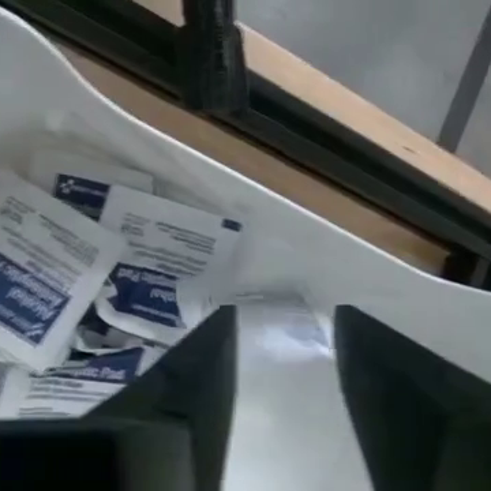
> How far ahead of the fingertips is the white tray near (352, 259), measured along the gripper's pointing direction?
3.7cm
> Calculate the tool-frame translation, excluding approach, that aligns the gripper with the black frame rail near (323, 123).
Right: 1.7cm, then up: 4.0cm
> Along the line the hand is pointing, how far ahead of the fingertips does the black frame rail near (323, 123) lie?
7.8cm
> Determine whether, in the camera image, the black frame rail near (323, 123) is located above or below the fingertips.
Above
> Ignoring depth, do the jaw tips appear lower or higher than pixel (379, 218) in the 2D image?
Lower
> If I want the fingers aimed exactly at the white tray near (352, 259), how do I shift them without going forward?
Right: 2.2cm, then up: 0.1cm
